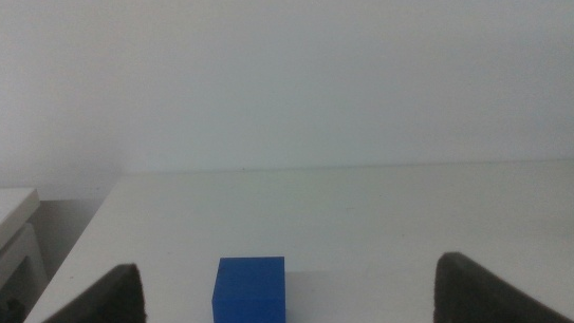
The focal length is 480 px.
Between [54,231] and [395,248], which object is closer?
[395,248]

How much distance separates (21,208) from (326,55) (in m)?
0.42

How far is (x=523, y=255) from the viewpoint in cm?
45.4

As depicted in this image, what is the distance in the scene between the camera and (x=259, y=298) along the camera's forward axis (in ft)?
1.04

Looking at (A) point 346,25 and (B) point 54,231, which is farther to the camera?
(B) point 54,231

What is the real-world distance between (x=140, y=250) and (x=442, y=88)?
0.41 metres

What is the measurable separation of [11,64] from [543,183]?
663 mm

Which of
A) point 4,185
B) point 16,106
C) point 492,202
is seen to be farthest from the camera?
point 4,185

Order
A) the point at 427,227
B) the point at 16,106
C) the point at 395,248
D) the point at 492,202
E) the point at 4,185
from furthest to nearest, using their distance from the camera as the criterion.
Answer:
the point at 4,185
the point at 16,106
the point at 492,202
the point at 427,227
the point at 395,248

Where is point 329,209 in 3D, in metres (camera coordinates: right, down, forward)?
(0.048, 0.055, 0.547)

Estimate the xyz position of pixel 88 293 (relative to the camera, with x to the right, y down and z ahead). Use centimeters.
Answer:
(-4.1, 2.7, 9.8)

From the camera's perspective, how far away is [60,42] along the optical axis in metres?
0.57

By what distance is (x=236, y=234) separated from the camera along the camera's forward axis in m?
0.50

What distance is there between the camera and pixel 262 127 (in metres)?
0.62

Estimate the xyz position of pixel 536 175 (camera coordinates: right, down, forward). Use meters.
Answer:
(0.314, 0.018, 0.613)

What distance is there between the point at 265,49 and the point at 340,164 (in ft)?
0.60

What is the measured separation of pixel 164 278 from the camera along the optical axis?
1.429 ft

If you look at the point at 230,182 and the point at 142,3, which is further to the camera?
the point at 230,182

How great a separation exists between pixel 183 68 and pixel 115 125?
0.12 metres

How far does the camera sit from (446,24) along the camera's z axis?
58.6cm

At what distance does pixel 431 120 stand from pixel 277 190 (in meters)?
0.22

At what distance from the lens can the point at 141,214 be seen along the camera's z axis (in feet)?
1.80

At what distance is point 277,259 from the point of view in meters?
0.36
